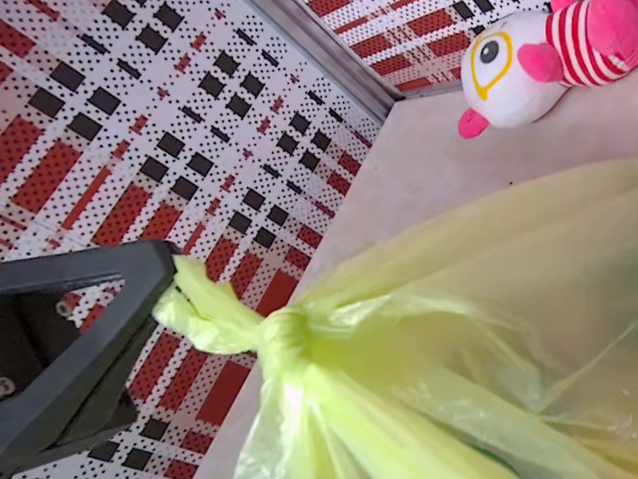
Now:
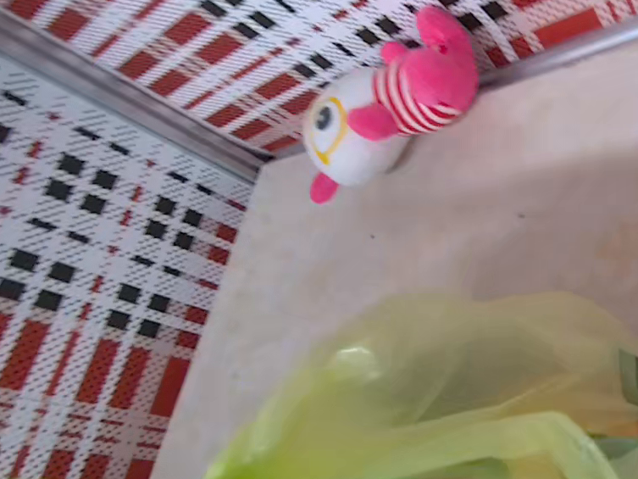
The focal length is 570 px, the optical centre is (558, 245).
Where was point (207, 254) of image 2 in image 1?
[327, 179]
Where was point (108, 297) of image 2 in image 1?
[235, 198]
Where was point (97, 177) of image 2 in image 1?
[245, 81]
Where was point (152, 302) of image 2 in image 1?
[272, 213]
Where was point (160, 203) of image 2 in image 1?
[295, 119]
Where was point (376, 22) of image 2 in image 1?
out of view
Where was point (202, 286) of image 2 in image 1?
[318, 209]
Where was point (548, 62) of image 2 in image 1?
out of view
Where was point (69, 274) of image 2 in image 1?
[206, 167]
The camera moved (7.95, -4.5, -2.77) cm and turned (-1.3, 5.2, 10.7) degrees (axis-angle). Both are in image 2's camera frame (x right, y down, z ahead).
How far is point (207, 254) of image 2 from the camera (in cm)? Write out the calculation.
In image 1: (327, 179)
Lens distortion: small
Corrected for the turn = (327, 179) rotated by (1.3, -5.2, -10.7) degrees = (254, 214)
Disparity in x = 254 - 207 = 47 px
Pixels from centre = 254 - 558 = -304 px
Depth = (focal length * move right - pixels from centre * move ahead) / disparity = (570 * 7.95 - (-304) * (-2.77)) / 47 = (4531.5 - 842.08) / 47 = 3689.42 / 47 = 78.5 cm
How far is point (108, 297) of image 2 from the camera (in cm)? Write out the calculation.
In image 1: (235, 198)
Lens distortion: small
Corrected for the turn = (235, 198) rotated by (1.3, -5.2, -10.7) degrees = (158, 251)
Disparity in x = 158 - 108 = 50 px
Pixels from centre = 158 - 558 = -400 px
Depth = (focal length * move right - pixels from centre * move ahead) / disparity = (570 * 7.95 - (-400) * (-2.77)) / 50 = (4531.5 - 1108) / 50 = 3423.5 / 50 = 68.5 cm
